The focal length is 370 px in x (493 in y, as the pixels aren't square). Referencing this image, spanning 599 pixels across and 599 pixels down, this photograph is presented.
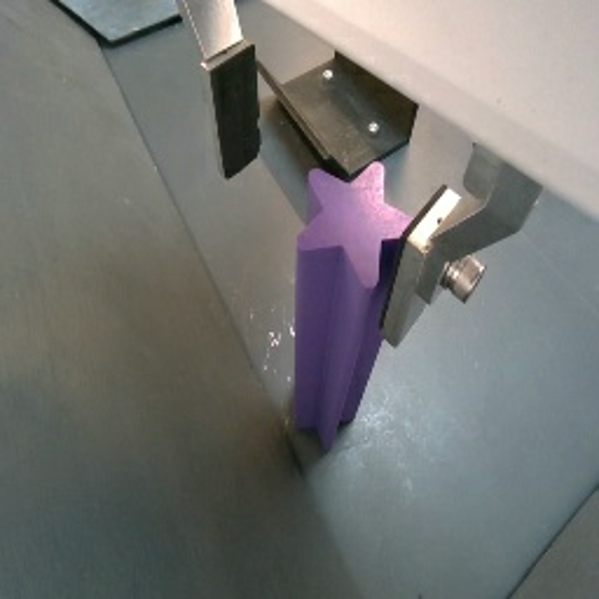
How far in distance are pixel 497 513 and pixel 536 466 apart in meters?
0.039

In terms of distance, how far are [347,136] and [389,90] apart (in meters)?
0.052

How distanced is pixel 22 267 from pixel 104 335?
0.046m

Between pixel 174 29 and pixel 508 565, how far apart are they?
50.8cm

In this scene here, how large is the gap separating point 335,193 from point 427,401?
0.554 ft

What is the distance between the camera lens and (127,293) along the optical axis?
217mm

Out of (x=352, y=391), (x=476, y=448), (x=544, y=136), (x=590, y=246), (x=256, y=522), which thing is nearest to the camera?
(x=544, y=136)

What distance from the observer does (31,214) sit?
205 millimetres

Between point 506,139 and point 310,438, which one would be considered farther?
point 310,438

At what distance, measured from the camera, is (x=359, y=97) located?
377 millimetres

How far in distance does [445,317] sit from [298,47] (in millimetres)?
293

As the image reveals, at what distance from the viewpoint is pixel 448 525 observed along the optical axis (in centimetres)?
22.4

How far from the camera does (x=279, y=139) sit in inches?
14.30

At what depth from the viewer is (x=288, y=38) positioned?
433 mm

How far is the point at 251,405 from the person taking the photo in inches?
9.12

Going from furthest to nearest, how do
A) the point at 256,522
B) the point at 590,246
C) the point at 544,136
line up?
the point at 590,246
the point at 256,522
the point at 544,136

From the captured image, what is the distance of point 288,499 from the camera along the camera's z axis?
0.681ft

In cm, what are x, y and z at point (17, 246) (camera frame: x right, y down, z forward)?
(-14.2, -2.0, 18.7)

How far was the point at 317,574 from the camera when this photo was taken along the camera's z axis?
0.192 meters

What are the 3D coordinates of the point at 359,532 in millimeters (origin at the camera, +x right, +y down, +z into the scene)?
(41, 107, 223)

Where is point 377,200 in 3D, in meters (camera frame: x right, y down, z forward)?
(0.030, -0.027, 0.130)

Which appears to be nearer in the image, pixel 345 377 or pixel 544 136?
pixel 544 136

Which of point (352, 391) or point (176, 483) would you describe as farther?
point (352, 391)
